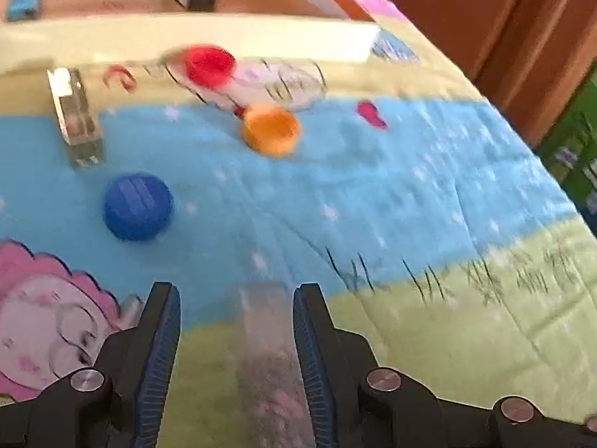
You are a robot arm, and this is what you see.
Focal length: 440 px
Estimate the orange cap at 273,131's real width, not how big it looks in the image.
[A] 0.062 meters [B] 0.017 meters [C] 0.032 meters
C
